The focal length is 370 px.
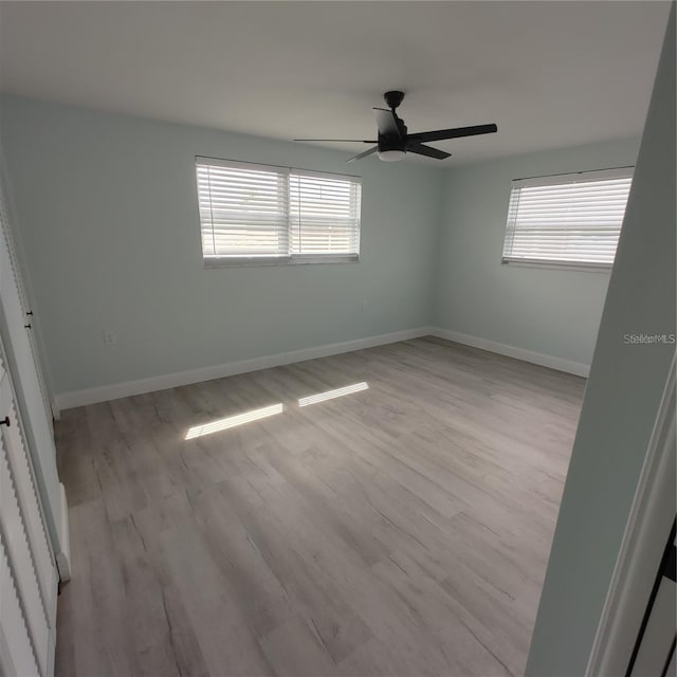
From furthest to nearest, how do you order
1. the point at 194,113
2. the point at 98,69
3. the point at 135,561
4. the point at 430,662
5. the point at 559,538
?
the point at 194,113 > the point at 98,69 > the point at 135,561 > the point at 430,662 > the point at 559,538

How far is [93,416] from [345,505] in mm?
2228

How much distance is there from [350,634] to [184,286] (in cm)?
298

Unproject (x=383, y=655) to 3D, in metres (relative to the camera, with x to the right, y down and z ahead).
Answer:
(0.16, 1.14, 1.31)

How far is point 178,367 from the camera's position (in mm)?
3543

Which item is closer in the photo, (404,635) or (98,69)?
(404,635)

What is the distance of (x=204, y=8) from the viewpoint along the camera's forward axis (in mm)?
1487

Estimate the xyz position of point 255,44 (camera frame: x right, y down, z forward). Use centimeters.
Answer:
(-40, -141, 175)

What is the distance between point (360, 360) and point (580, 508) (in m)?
3.66

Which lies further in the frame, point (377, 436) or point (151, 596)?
point (377, 436)

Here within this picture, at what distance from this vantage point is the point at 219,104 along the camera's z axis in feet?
8.43

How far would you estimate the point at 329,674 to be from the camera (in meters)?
1.25

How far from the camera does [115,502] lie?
2.02m

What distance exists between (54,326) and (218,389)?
4.53ft

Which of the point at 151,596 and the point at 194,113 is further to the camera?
the point at 194,113

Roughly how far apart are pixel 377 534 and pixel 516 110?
9.69ft

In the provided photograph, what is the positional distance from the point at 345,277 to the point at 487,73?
8.65ft

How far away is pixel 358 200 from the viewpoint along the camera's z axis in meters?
4.34

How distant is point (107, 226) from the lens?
296cm

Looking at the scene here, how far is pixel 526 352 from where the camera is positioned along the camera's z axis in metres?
4.49

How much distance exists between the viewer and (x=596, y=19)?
1.51 meters

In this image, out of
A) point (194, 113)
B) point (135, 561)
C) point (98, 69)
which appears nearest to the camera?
point (135, 561)

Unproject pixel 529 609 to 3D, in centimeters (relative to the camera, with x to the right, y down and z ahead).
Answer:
(77, 110, 148)
